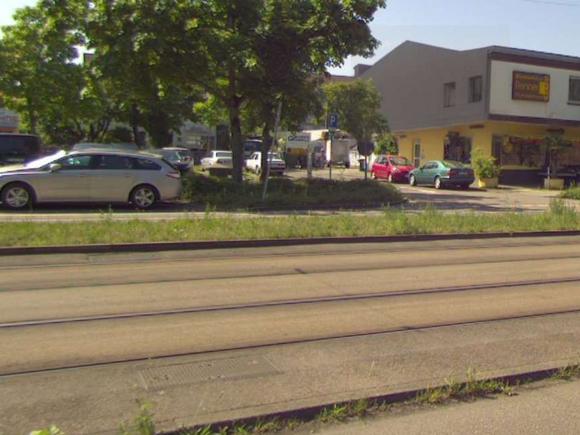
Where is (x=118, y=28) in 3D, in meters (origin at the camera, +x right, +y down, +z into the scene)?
(-4.86, -5.31, 20.76)

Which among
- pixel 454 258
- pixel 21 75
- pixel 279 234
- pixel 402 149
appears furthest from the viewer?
pixel 402 149

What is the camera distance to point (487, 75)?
32.4 metres

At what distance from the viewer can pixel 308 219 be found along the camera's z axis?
12.1 meters

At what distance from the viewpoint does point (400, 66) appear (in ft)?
134

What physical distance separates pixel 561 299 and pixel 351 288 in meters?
2.35

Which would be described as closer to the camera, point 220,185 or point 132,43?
point 132,43

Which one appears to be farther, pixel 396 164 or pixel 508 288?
pixel 396 164

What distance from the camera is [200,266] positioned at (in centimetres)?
894

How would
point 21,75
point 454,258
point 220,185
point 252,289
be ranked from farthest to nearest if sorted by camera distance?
point 21,75
point 220,185
point 454,258
point 252,289

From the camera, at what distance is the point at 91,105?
44.6m

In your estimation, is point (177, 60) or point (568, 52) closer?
point (177, 60)

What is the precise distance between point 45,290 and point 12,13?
3993 centimetres

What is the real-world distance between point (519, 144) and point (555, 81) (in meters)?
10.7

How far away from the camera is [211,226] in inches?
448

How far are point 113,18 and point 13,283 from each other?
45.4ft

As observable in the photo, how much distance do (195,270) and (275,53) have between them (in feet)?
50.6

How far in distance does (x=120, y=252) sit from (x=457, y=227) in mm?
5888

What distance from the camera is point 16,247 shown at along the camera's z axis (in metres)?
10.0

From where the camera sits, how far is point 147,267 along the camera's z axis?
908 cm

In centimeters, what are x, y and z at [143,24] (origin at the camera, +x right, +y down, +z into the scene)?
(-387, -508, 1921)

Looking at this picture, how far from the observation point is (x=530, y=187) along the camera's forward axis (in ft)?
94.6

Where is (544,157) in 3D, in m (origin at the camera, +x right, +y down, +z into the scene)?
(14.52, -3.27, 36.48)
